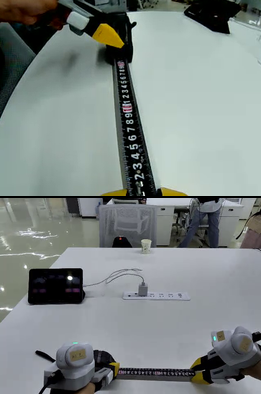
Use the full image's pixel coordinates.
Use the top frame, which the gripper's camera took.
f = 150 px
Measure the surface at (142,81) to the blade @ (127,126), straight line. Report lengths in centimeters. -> About 9.4 cm.
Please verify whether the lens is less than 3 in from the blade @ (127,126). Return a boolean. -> False
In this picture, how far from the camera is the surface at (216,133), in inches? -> About 6.1 in.
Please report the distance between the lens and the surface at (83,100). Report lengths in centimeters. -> About 20.9 cm.
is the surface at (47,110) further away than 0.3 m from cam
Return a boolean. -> False
